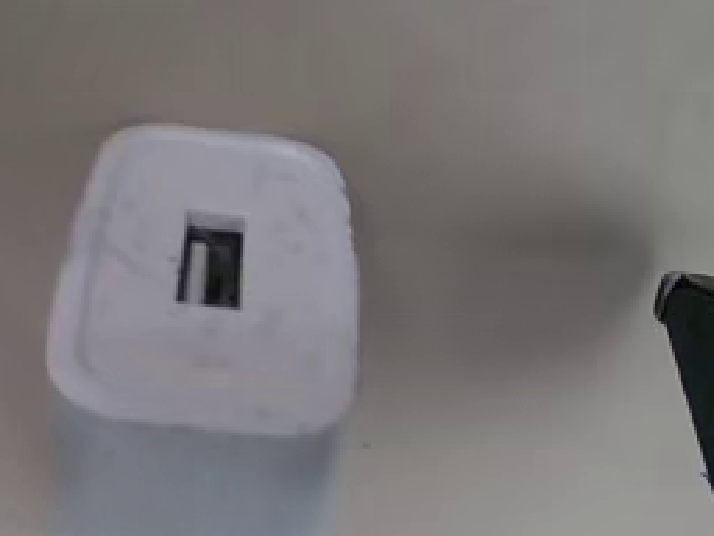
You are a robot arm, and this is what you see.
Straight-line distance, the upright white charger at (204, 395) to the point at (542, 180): 0.04 m.
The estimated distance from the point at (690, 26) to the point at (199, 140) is 0.04 m.
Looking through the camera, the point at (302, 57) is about 0.10 m away.
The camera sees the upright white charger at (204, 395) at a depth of 0.08 m.
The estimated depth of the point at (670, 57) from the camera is 0.10 m.
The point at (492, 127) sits 0.10 m from the camera.
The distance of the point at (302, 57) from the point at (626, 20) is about 0.03 m.
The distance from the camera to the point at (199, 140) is 0.10 m.
